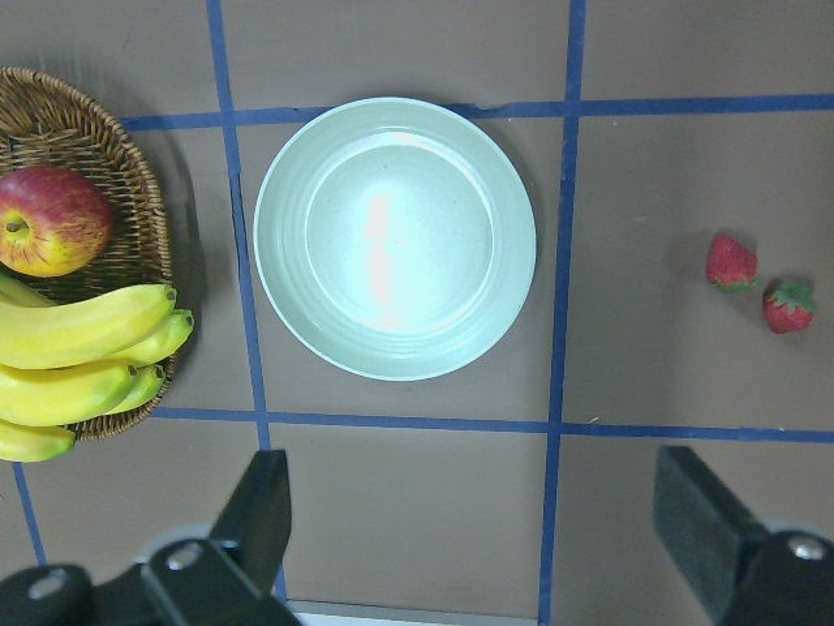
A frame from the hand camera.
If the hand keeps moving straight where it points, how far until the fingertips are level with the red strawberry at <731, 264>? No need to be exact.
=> roughly 0.25 m
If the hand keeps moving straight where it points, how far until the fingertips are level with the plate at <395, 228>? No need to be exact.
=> roughly 0.29 m
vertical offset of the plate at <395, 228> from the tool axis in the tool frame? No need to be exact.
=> 0.04 m up
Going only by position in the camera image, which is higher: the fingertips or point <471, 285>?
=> point <471, 285>
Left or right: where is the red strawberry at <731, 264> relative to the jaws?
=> right
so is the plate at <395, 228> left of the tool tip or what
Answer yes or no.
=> yes
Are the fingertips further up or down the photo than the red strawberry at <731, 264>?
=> down
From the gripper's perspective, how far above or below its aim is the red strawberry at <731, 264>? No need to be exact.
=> 0.02 m up
